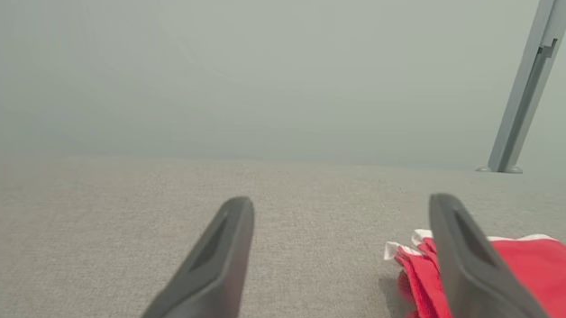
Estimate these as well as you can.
Can you tell if point <19, 214> is closer to the camera than point <108, 21>? -> Yes.
Is point <172, 231> out past 0.77m from the camera? -> No.
How far away does point <300, 54> sit from the point where this was shot? Report lengths in m. No need to be exact. -> 0.73
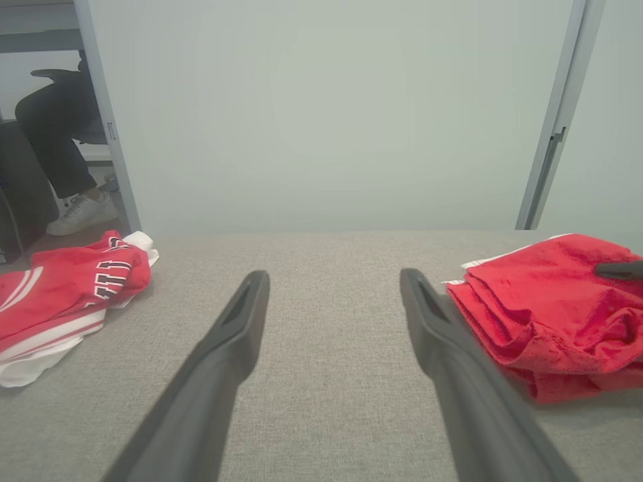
Can you tell if point <185, 21> is closer to the camera than point <10, 45>? -> Yes.
Is point <327, 459> out past 0.08m from the camera? -> Yes.
How far away does point <481, 43> sit from the point where this was shot? Report lengths in m. No need to be exact. -> 0.67
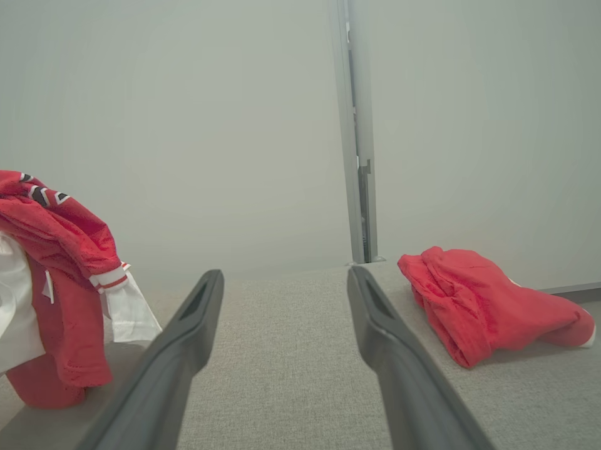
Can you tell if point <14, 414> is closer to the camera than point <255, 80>? -> Yes.
Is point <475, 50> out past 1m from the camera? -> No.
How far away does point <235, 124> sit from the point where this was shot? Report lengths in m. No need to be exact. -> 0.73
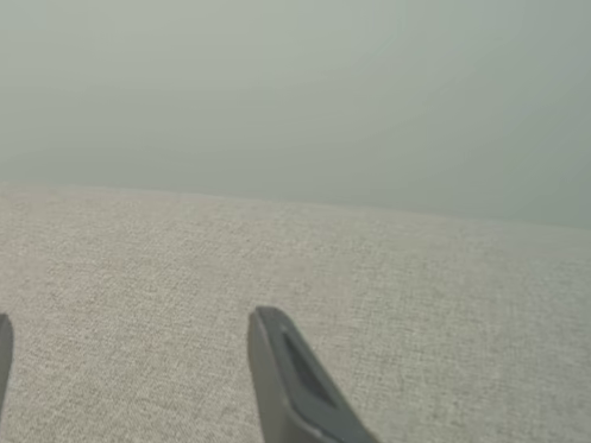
Can you tell if point <549, 289> is closer to the camera than point <249, 83>? -> Yes.
Is point <408, 244> out past 0.2m from the camera? -> Yes.
How far away does point <142, 187> sit from the point where this was shot? Report lengths in m. No need to be exact. -> 0.70
